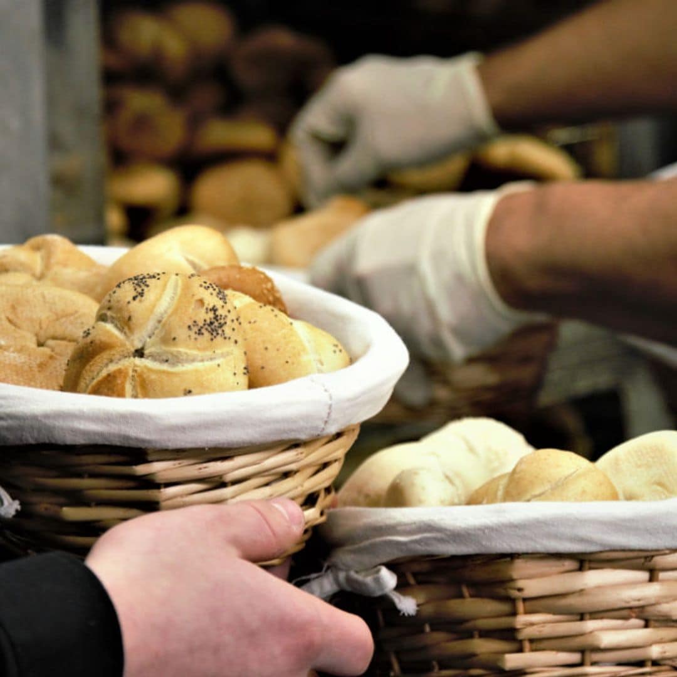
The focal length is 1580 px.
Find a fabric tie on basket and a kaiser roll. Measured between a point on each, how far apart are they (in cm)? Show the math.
Fabric tie on basket: pixel (361, 586), depth ≈ 81.0 cm
Kaiser roll: pixel (161, 341), depth ≈ 74.0 cm
Offset in the image plane ≈ 15.7 cm
Depth offset = 81.0 - 74.0 = 7.0 cm
Straight-line distance = sqrt(offset in the image plane^2 + depth offset^2) = sqrt(15.7^2 + 7.0^2) = 17.2 cm
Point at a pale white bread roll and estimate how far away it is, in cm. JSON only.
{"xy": [437, 465], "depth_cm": 87.9}
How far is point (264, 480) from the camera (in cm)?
74.9
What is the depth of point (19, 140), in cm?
129.0
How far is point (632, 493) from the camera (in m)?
0.820
